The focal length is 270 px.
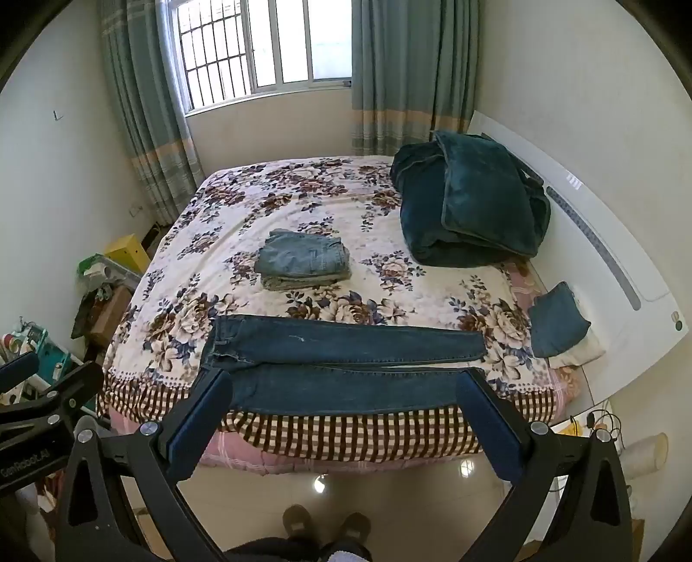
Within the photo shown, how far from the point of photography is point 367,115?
1.562m

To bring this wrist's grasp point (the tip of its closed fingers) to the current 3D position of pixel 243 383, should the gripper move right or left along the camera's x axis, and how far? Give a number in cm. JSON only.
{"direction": "left", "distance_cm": 29.6}

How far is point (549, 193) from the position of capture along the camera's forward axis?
885 millimetres

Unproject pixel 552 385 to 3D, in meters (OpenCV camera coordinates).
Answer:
(0.727, 0.325, 0.674)

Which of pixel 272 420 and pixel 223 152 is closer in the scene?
pixel 272 420

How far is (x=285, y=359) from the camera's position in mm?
775

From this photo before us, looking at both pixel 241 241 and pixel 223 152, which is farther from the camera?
pixel 223 152

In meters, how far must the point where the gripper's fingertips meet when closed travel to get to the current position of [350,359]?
0.676

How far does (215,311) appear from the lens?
895 millimetres

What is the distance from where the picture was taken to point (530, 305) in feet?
2.955

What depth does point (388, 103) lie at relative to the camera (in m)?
1.508

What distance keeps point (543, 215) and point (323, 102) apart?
1626 millimetres

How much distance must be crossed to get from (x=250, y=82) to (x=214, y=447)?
2.336 m

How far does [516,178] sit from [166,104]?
2.325m

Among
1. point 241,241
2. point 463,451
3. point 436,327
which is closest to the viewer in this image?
point 463,451

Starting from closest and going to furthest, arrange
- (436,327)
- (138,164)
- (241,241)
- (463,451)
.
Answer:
(463,451)
(436,327)
(241,241)
(138,164)

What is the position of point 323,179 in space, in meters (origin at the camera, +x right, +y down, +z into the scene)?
(-0.124, -0.671, 1.471)

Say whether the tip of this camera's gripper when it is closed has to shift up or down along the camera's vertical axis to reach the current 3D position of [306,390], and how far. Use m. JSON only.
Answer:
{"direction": "down", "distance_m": 0.240}

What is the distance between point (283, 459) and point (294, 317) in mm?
465

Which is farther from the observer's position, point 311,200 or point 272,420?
point 311,200

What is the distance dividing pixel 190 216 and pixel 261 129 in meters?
0.953

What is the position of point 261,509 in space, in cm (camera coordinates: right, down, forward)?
(-36.0, 93.7, 82.1)

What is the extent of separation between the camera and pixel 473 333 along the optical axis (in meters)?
0.828

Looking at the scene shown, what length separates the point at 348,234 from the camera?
3.814 ft

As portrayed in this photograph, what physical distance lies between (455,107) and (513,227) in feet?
4.099

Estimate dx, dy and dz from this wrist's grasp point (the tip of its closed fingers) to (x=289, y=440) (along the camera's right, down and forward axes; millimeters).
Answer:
(-146, 359, 494)

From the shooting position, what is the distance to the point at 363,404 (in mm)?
692
